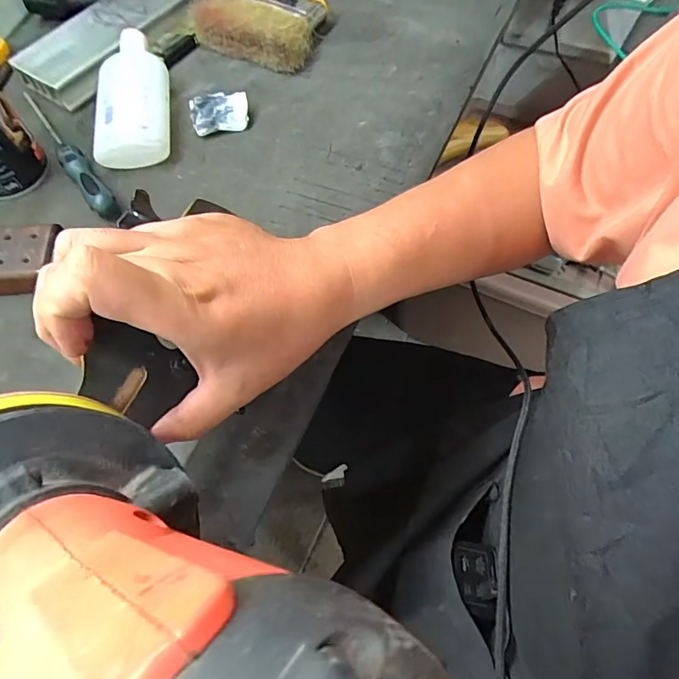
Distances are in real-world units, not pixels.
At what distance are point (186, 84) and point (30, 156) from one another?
16.1 centimetres

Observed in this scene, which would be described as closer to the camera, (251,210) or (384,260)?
(384,260)

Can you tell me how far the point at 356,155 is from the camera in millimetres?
405

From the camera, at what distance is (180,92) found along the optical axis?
0.455 metres

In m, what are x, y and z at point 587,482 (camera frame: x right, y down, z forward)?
(0.110, 0.064, 0.207)

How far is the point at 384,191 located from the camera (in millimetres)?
387

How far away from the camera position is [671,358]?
0.197 m

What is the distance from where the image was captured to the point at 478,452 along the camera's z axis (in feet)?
1.394

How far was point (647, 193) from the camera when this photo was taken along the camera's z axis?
280 mm

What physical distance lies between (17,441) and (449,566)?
0.299 m

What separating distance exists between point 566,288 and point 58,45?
0.742m

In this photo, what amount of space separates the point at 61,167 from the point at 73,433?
0.336 meters

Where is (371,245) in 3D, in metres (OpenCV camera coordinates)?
(0.019, -0.057, 0.284)

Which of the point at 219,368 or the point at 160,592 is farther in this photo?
the point at 219,368

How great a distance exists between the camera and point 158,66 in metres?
0.427

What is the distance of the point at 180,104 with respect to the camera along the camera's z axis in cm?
44.0

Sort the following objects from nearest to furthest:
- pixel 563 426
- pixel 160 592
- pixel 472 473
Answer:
pixel 160 592 < pixel 563 426 < pixel 472 473

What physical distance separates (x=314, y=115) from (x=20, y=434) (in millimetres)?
370

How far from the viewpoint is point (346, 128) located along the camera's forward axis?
42.0cm

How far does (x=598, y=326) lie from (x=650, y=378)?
0.104ft

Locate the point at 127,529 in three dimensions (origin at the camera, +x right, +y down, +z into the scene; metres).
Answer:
(-0.053, 0.047, 0.116)

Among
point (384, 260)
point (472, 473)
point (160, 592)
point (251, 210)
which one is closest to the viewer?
point (160, 592)

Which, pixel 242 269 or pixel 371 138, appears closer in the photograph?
pixel 242 269
